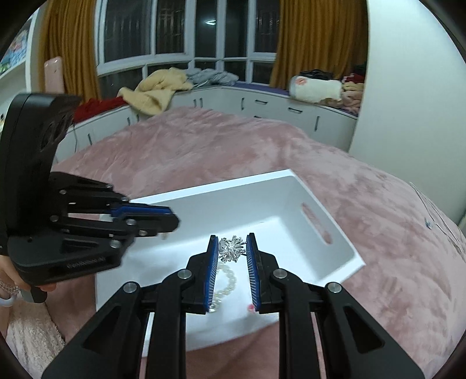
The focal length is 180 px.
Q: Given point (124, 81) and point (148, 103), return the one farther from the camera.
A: point (124, 81)
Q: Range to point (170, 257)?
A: about 259 mm
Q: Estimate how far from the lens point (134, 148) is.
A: about 583 mm
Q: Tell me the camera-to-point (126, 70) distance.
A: about 1365 mm
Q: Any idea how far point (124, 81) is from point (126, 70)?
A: about 128 mm
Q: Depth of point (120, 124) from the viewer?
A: about 1131 mm
